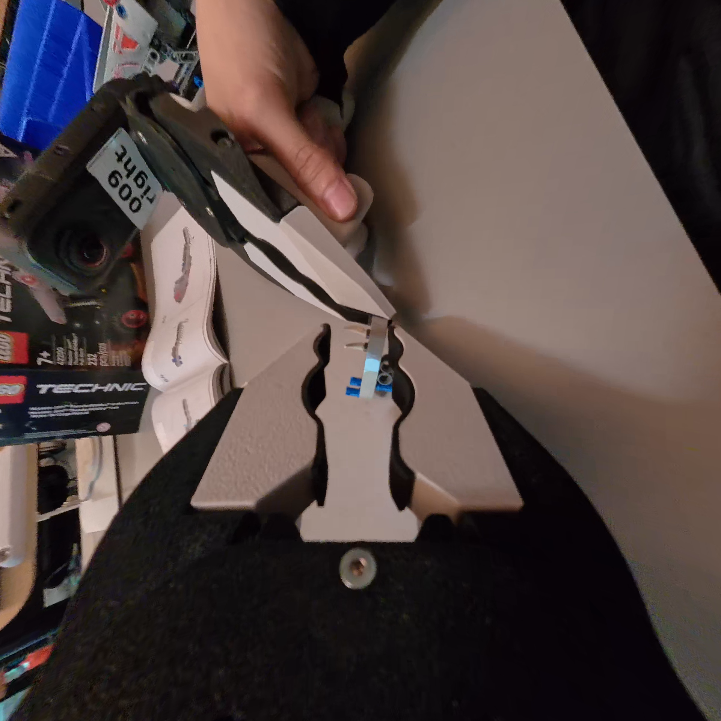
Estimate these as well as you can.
how far is it point x=252, y=129 to point x=108, y=371
(in cm)
30.5

What's the camera's distance to point x=327, y=72? (in cm)
17.2

What's the distance from my viewpoint to point x=702, y=378? (in cm)
10.6

Tell me how far it is between point x=619, y=209 and point x=702, y=378. (in cm)
7.0

Point x=108, y=371 is how far from the camera? (in cm)
32.0

